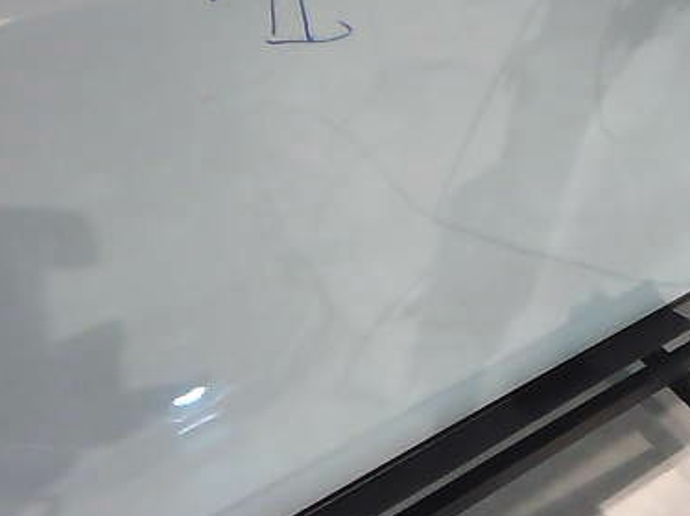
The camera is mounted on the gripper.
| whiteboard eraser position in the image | No whiteboard eraser in view. |
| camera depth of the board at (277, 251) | 476 millimetres. |
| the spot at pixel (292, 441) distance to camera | 615 millimetres. |
